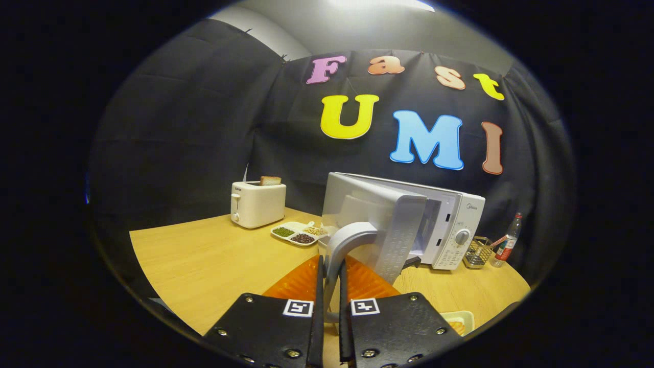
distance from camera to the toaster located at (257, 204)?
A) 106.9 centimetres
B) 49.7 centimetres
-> B
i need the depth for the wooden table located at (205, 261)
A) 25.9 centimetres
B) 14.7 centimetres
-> A
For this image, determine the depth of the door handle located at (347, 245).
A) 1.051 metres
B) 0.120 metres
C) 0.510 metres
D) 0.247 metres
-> B
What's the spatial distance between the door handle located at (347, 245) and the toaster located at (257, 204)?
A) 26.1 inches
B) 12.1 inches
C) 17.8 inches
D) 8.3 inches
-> C
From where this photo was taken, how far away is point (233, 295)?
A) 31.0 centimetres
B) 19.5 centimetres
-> B
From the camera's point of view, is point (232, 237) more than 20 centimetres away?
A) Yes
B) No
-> A
